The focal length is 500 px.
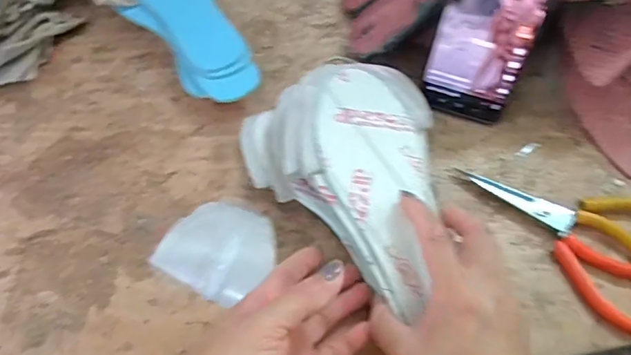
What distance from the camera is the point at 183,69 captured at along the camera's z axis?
0.454 m

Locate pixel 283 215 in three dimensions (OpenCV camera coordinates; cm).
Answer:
(-2.6, 3.1, 41.2)

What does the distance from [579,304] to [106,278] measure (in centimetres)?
35.3

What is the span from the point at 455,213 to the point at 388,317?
0.085 m

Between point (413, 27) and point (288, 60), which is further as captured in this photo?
point (288, 60)

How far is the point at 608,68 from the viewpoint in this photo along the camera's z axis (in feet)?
1.323

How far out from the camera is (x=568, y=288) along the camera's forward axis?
14.84 inches

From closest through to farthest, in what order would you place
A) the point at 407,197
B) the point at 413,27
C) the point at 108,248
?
the point at 407,197 < the point at 108,248 < the point at 413,27

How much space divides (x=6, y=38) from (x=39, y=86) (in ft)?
0.167

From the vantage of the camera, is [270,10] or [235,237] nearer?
[235,237]

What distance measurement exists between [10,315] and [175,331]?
12.3 centimetres

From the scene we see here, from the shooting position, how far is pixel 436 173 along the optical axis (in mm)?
427

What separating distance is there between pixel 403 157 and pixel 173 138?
204 millimetres

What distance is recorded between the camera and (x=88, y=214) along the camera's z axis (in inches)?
16.20

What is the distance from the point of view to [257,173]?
40.5 cm

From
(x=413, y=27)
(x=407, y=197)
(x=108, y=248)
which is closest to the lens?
(x=407, y=197)

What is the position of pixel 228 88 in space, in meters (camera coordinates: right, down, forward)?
(-0.076, -0.078, 0.440)

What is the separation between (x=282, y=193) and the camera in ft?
1.300

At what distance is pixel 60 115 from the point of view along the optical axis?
1.502ft

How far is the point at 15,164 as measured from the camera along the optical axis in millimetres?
432

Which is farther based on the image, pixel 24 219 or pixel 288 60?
pixel 288 60

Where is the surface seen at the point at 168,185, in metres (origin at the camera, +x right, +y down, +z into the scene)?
(-0.123, 0.007, 0.421)

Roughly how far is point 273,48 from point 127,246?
23.5 centimetres
